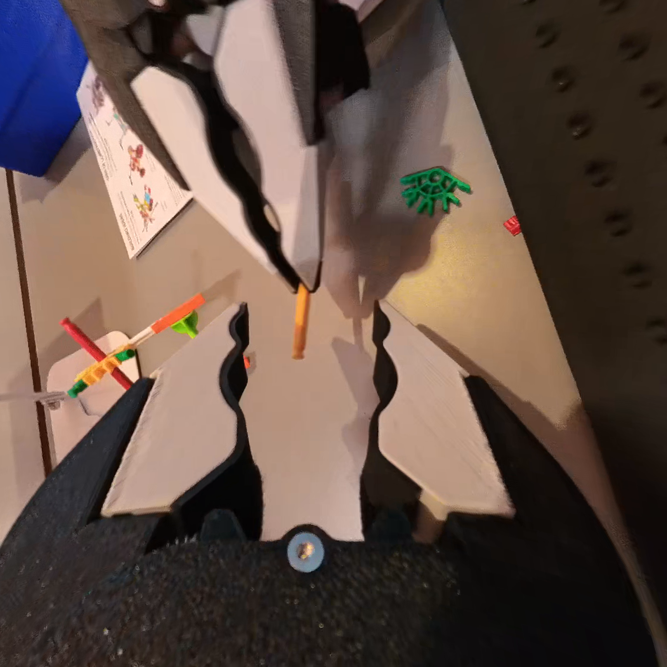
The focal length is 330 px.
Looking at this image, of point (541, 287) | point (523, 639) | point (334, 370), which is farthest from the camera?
point (334, 370)

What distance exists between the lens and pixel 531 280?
0.170 metres

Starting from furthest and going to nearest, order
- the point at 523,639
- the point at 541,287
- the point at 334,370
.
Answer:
the point at 334,370 > the point at 541,287 > the point at 523,639

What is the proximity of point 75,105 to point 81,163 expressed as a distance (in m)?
0.056

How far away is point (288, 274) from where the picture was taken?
161mm

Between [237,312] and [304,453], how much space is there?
0.444 feet

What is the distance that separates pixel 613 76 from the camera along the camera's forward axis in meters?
0.142

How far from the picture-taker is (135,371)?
0.292 metres

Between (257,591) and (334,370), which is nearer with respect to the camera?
(257,591)

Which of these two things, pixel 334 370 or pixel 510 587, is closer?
pixel 510 587

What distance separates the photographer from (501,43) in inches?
6.33

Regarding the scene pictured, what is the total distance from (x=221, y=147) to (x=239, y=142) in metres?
0.014

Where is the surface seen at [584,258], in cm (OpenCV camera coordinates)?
(10.3, -3.1, 14.6)

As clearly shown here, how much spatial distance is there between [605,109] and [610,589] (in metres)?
0.170

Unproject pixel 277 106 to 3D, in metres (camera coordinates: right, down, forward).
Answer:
(-0.019, -0.075, 0.110)

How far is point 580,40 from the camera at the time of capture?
0.481 feet

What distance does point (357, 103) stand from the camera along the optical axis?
0.209 metres

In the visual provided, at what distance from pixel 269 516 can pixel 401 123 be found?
0.268 metres

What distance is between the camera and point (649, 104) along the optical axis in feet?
0.451

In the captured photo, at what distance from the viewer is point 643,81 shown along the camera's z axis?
0.454 ft

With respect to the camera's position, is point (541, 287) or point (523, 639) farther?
point (541, 287)

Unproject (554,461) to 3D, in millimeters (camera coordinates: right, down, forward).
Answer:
(45, 27, 72)

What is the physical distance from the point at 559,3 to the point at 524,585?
8.37 inches
